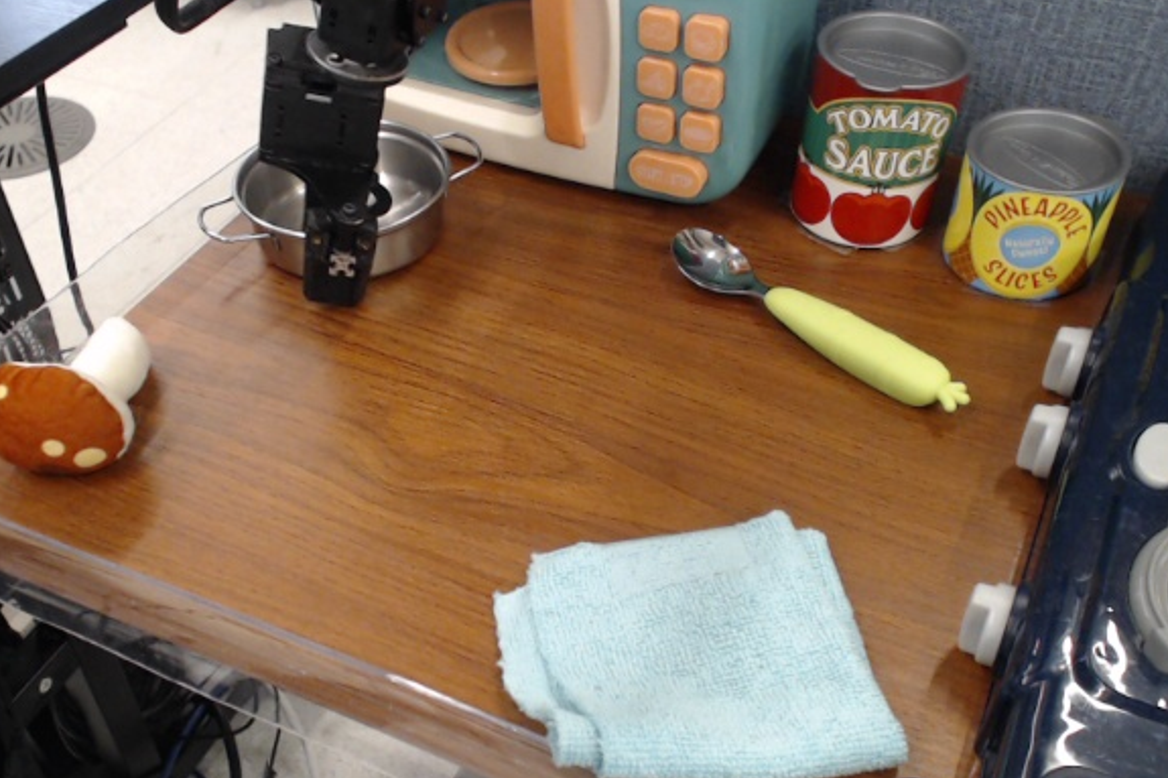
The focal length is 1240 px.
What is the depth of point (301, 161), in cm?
50.6
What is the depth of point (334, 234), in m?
0.508
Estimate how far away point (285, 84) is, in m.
0.480
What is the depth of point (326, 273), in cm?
53.4
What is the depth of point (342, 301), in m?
0.547
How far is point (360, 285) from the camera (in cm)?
53.2
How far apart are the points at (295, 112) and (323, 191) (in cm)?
3.2
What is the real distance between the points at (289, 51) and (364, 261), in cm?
8.8
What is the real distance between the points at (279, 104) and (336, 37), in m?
0.035
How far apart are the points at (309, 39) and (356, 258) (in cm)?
8.8
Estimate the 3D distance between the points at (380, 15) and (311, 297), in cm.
12.8
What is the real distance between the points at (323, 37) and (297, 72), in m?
0.017
